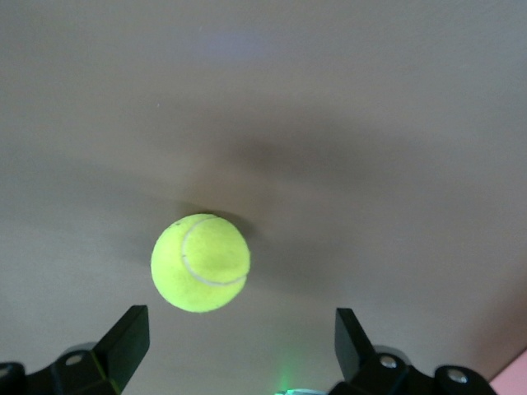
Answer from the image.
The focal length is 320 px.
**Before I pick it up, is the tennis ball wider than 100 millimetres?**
no

